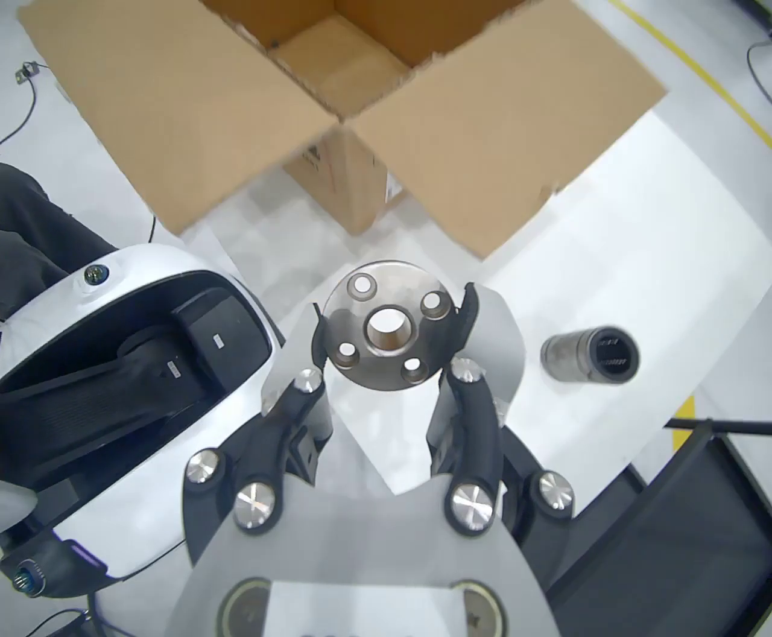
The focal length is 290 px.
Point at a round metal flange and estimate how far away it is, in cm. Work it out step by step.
Position in the image: (384, 301)
Endpoints: (378, 390), (395, 261)
Size in the image = sqrt((395 - 378)**2 + (390 - 261)**2) = 130 px
Actual size ~ 5.4 cm
Depth = focal length * actual size / size in the image = 290 * 5.4 / 130 = 12.0 cm
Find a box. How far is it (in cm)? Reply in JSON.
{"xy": [478, 107], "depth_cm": 18.4}
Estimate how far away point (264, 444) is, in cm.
7.2
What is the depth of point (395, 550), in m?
0.052
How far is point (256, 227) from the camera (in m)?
0.331
